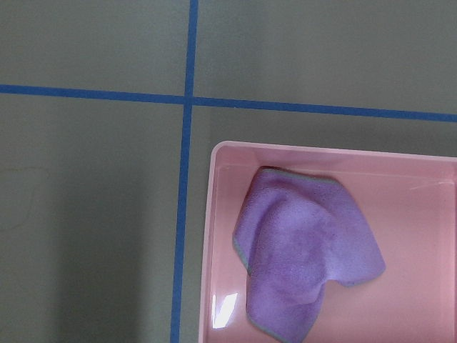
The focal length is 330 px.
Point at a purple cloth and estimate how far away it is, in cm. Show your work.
Location: (302, 236)
Endpoints: (248, 282), (350, 196)
Span in the image = sqrt((350 - 248)^2 + (282 - 196)^2) = 133 px
Real span ≈ 15.3 cm
Distance from the camera = focal length * real span / span in the image = 330 * 15.3 / 133 = 38.0 cm
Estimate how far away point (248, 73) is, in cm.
40.2
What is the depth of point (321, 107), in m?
0.407
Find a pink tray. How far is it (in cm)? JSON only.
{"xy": [403, 193], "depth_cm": 40.1}
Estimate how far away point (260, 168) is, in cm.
39.1
